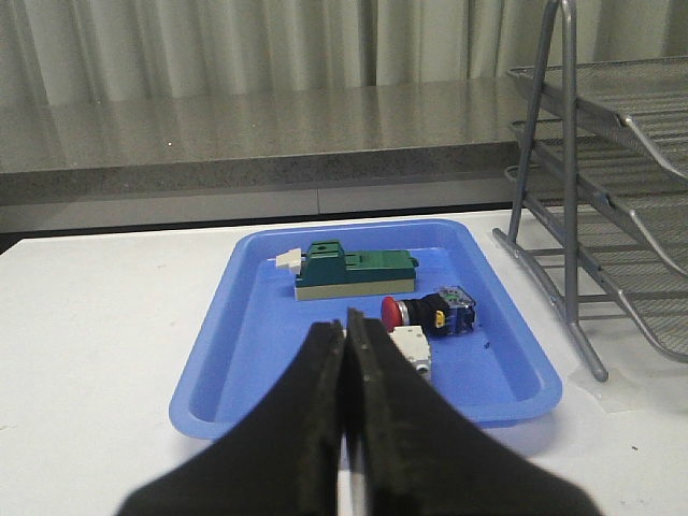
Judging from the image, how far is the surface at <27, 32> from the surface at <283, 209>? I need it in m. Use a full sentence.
Going straight from the surface at <27, 32> to the surface at <283, 209> covers 0.853 metres.

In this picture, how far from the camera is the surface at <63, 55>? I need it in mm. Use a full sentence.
Along the camera's viewing axis, the surface at <63, 55> is 1169 millimetres out.

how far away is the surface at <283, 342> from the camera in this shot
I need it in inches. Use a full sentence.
The camera is separated from the surface at <283, 342> by 18.1 inches.

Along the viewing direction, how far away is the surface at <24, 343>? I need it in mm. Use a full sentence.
The estimated depth of the surface at <24, 343> from the camera is 488 millimetres.

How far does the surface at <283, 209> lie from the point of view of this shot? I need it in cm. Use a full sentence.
The surface at <283, 209> appears at a camera distance of 71.9 centimetres.

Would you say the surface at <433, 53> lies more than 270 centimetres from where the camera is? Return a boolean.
false

